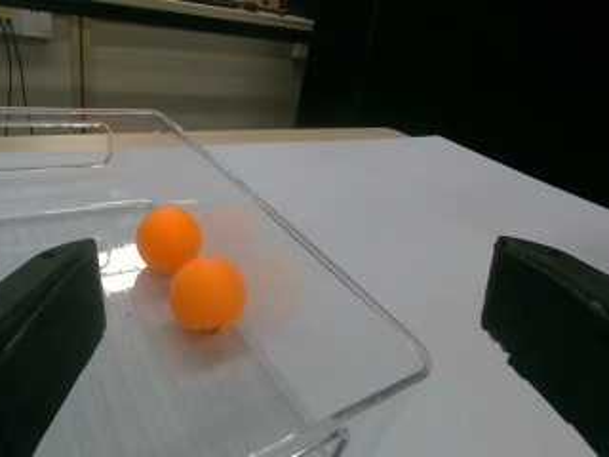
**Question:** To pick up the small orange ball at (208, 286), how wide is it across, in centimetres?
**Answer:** 3.8 centimeters

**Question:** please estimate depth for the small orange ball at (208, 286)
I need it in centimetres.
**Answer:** 20.7 centimeters

